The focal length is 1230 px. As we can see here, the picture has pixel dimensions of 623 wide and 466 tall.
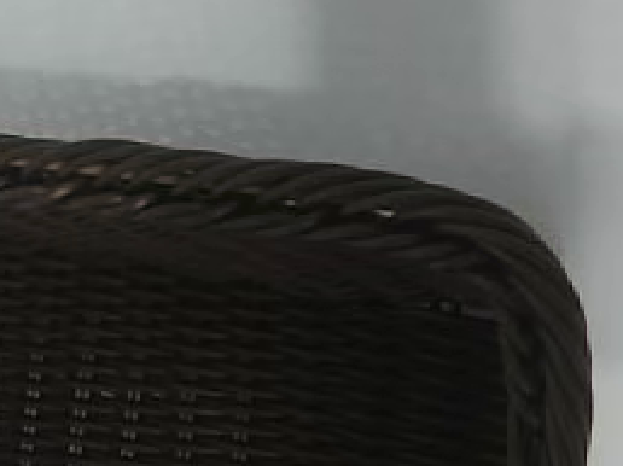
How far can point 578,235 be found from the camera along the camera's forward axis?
0.31 m

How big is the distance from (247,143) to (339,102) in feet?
0.10

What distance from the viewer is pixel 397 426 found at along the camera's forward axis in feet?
1.08

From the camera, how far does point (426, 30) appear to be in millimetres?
339

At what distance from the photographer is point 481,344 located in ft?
1.06

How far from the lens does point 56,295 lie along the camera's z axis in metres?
0.39

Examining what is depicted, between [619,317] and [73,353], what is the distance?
0.17m

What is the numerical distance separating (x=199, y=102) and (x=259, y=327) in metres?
0.07

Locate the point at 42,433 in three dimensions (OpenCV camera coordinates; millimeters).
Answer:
(-82, 62, 388)

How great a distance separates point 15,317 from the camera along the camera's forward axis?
395 millimetres

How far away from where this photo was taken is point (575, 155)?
1.034 ft

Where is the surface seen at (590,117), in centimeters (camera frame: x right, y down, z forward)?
(7.1, -3.0, 31.4)

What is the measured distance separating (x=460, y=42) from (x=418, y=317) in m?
0.07

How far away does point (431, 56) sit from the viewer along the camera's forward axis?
0.34m

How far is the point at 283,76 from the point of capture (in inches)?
14.11

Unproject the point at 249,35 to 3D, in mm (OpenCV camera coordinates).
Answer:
(-17, -57, 365)

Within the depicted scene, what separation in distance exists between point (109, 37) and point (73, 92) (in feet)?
0.07

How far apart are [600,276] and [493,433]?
0.05m
